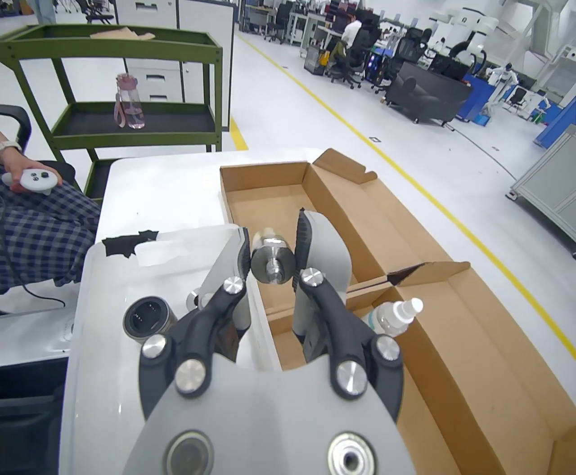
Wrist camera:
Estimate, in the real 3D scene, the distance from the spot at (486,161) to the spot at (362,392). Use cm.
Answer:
423.2 centimeters
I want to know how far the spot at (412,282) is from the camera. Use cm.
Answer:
34.5 centimeters
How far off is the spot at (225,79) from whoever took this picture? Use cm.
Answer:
168.1 centimeters
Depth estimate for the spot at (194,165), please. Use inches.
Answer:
21.7 inches
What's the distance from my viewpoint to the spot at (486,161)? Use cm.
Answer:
286.6 centimeters
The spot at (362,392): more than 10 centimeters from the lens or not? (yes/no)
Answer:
no
